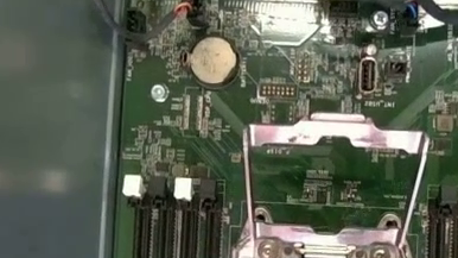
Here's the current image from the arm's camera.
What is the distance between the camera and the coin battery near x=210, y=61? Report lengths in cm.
The coin battery near x=210, y=61 sits about 20.1cm away.

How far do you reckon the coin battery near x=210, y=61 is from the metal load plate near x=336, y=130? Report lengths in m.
Approximately 0.075m.

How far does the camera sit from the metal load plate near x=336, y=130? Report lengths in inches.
About 6.0in.

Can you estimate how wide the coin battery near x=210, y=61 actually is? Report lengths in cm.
My estimate is 2.1cm.

